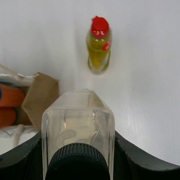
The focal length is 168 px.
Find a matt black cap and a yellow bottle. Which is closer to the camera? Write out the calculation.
Matt black cap: pixel (78, 175), depth ~ 8.9 cm
Yellow bottle: pixel (98, 49), depth ~ 30.3 cm
Comparison: 8.9 < 30.3
Closer to the camera: matt black cap
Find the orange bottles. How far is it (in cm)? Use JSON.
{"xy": [8, 96], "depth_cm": 37.3}
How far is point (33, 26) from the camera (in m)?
0.48
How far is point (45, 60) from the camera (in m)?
0.47
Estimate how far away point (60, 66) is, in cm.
46.8
